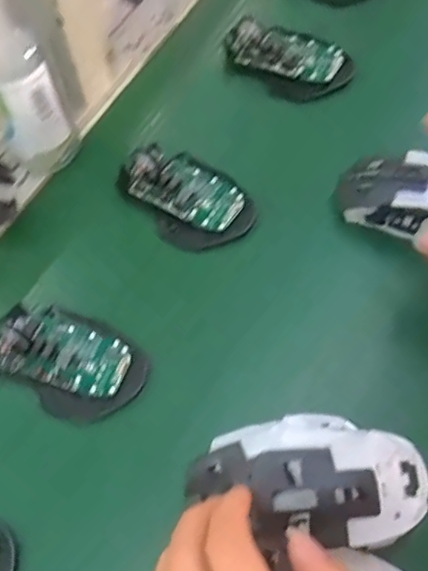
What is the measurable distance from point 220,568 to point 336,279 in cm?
28.5

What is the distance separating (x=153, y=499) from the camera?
1.356 ft

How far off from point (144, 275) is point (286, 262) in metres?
0.123

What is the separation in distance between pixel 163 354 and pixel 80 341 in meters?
0.107

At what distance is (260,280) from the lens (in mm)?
460

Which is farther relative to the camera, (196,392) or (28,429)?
(196,392)

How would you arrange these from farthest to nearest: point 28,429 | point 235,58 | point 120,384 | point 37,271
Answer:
1. point 235,58
2. point 37,271
3. point 28,429
4. point 120,384

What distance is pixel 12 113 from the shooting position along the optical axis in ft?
1.343

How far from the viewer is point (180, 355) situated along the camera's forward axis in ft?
1.531

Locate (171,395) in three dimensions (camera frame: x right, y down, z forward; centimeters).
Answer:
(-3.8, 9.8, 45.8)

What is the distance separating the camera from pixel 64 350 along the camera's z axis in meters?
0.372

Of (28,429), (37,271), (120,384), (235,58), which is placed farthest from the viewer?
(235,58)

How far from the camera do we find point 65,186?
463 mm

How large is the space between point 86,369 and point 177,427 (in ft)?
0.405

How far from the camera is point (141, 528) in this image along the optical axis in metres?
0.397

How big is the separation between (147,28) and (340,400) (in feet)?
1.316

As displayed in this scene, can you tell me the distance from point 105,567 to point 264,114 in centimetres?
41.8

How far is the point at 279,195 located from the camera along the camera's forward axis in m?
0.543

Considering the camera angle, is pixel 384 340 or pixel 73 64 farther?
pixel 73 64

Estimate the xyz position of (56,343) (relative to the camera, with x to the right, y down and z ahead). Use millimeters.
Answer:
(-113, 42, 372)

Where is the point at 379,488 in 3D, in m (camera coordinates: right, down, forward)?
(0.089, 0.109, 0.276)

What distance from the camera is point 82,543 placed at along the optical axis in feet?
1.222
